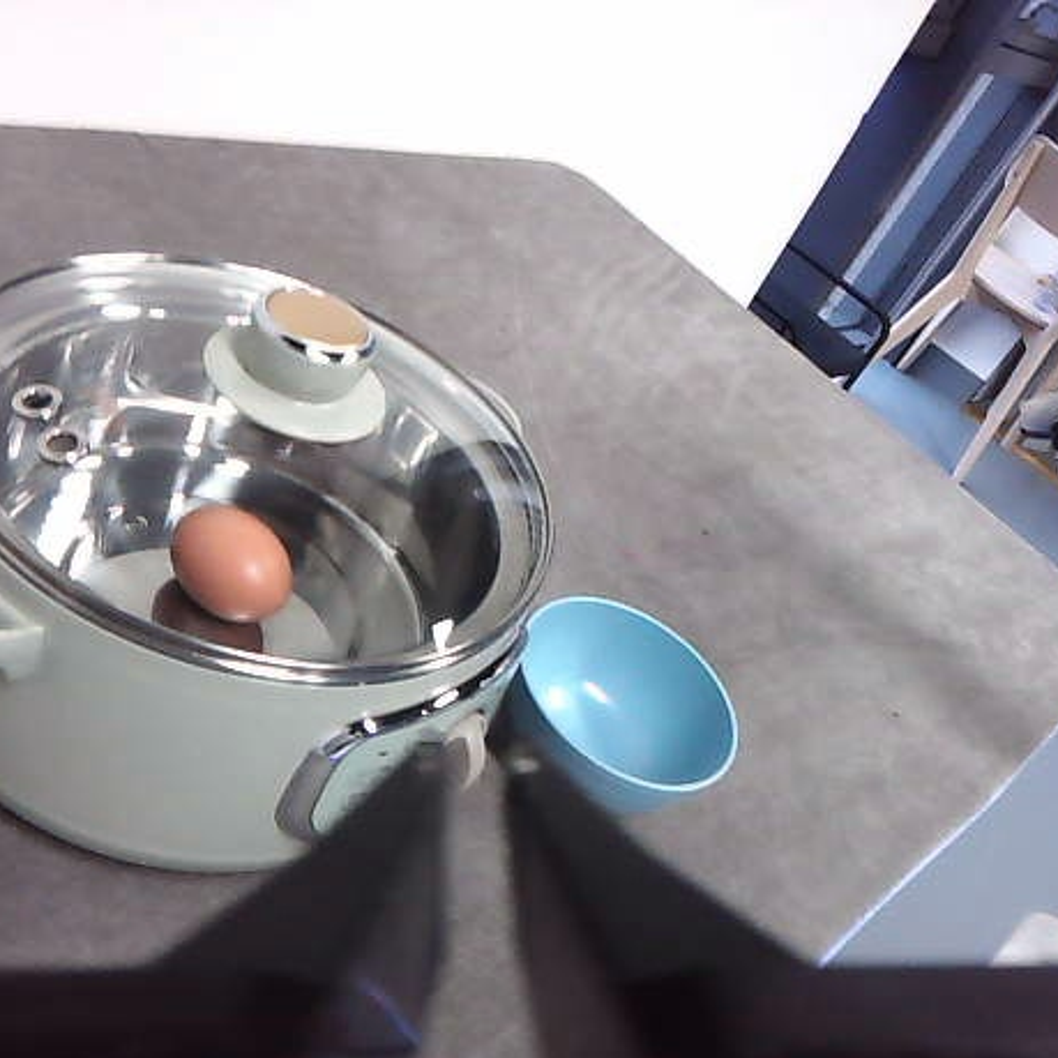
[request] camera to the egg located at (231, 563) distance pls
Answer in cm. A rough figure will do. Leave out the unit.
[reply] 43
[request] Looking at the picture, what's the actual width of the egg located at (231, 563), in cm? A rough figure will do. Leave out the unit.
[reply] 5
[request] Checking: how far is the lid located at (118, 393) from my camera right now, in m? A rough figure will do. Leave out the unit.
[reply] 0.42
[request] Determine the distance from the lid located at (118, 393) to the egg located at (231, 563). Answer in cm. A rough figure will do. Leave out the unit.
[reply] 8
